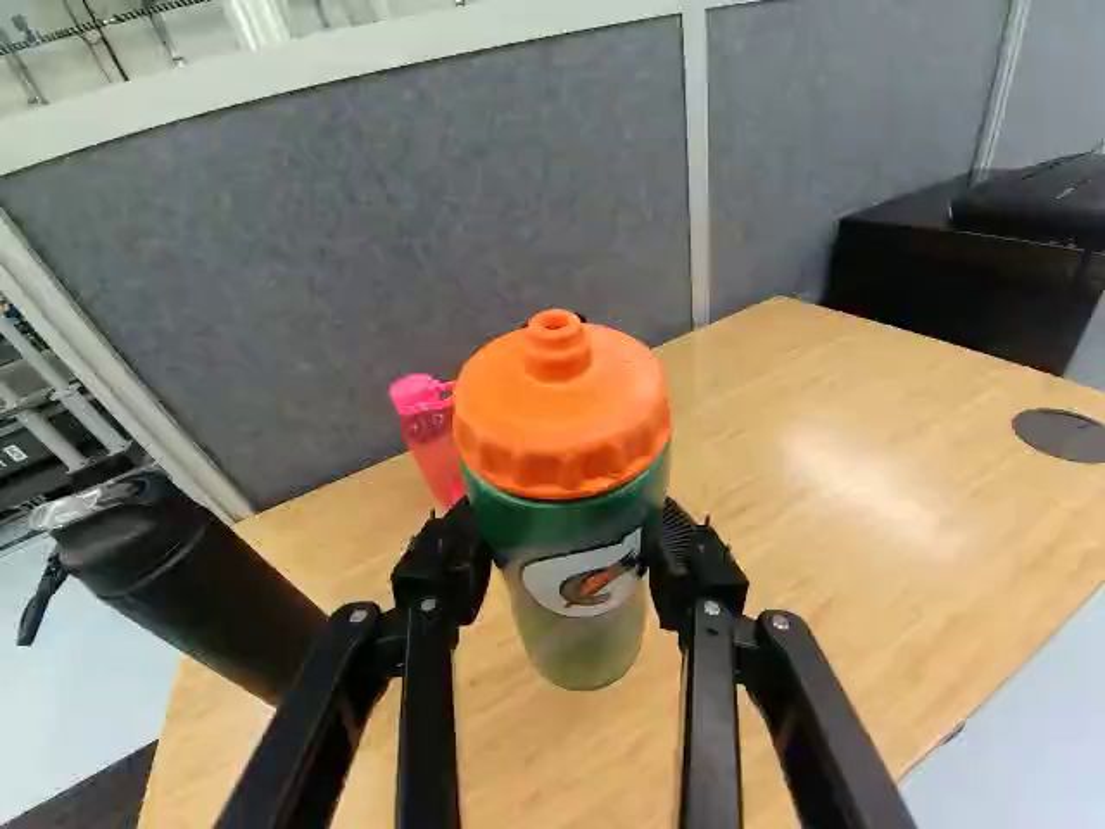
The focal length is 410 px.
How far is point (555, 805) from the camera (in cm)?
26.9
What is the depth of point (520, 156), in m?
0.556
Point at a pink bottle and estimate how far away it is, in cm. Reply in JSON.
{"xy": [420, 398], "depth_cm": 44.6}
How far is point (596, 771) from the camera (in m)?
0.281
